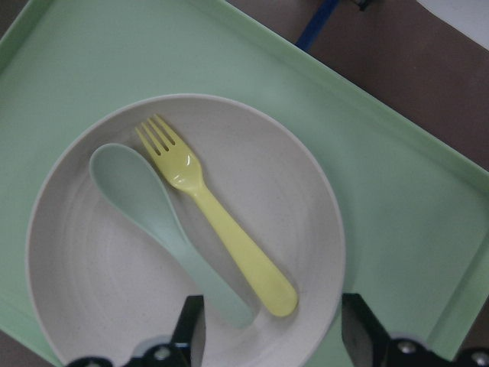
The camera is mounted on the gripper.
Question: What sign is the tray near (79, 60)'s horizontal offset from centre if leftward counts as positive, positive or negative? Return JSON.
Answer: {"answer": "positive"}

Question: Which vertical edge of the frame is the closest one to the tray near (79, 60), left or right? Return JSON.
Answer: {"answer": "left"}

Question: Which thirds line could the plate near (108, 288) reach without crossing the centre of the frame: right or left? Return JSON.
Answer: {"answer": "left"}

